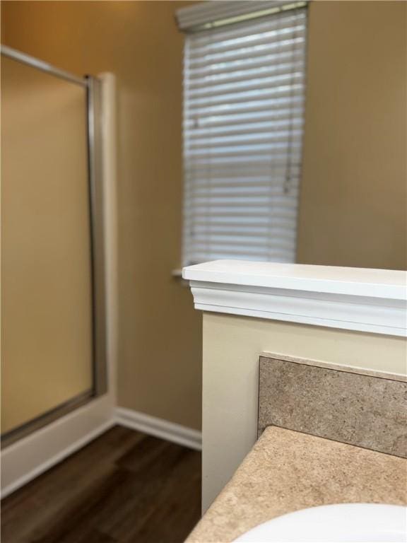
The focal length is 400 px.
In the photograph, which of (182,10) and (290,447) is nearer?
(290,447)

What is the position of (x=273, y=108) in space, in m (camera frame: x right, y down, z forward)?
(0.29, -0.67, 1.62)

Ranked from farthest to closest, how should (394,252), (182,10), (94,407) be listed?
1. (94,407)
2. (182,10)
3. (394,252)

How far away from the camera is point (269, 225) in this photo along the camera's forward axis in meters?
1.70

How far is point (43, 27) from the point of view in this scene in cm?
216

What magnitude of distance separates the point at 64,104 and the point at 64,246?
2.10 ft

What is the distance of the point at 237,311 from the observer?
2.13ft

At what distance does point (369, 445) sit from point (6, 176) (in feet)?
5.09

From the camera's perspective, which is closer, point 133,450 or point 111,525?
point 111,525

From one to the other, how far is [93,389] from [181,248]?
87 centimetres

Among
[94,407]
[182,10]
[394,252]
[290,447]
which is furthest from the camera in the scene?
[94,407]

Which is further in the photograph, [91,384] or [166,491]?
[91,384]

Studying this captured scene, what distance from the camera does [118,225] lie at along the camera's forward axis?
205cm

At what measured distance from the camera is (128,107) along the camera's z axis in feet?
6.34

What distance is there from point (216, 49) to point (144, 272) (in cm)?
107

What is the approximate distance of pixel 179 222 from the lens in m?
1.88

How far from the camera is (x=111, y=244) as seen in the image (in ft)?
6.70

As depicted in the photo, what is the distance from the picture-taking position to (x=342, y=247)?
59.3 inches

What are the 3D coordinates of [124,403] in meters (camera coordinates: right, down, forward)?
(-0.43, 0.71, 2.15)

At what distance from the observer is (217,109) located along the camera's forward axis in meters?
1.74

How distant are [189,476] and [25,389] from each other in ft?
2.66

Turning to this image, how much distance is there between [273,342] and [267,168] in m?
1.18

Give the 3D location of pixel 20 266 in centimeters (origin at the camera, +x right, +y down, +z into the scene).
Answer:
(-77, -2, 167)
